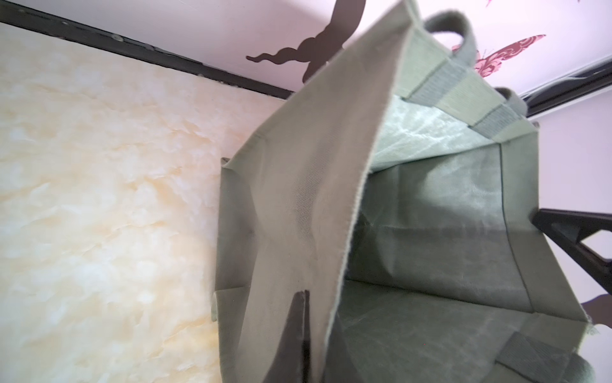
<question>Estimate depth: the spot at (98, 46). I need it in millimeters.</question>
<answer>303 mm.</answer>
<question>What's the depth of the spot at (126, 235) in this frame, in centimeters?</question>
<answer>26.8 cm.</answer>
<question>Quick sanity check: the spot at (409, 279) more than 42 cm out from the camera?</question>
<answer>No.</answer>
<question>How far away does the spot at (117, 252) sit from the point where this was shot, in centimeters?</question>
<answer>26.1 cm.</answer>
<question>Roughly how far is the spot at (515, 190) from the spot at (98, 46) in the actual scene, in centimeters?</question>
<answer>55.8 cm.</answer>
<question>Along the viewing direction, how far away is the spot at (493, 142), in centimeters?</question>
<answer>22.1 cm.</answer>
